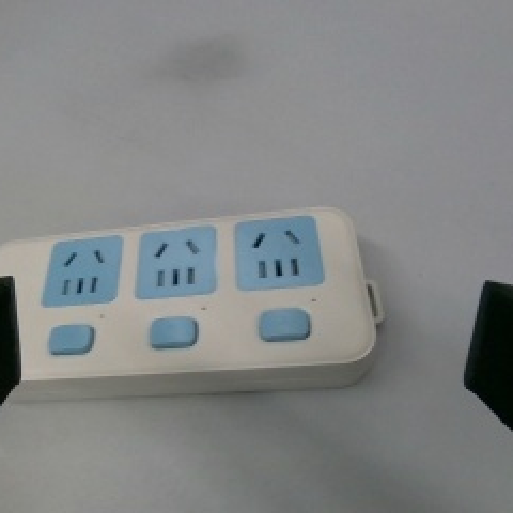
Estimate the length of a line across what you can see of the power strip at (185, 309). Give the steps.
True span ≈ 7.2 cm
Edge pixels: (177, 223), (193, 391)
Span in pixels = √((193 - 177)² + (391 - 223)²) = 169 px
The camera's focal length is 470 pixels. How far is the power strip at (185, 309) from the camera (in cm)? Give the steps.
Distance from the camera = focal length · true span / span in pixels = 470 · 7.2 / 169 = 20.0 cm
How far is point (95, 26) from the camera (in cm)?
37.2
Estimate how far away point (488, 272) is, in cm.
19.7
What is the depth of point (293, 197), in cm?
23.9
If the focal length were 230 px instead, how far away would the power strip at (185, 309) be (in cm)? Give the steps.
Distance from the camera = focal length · true span / span in pixels = 230 · 7.2 / 169 = 9.8 cm
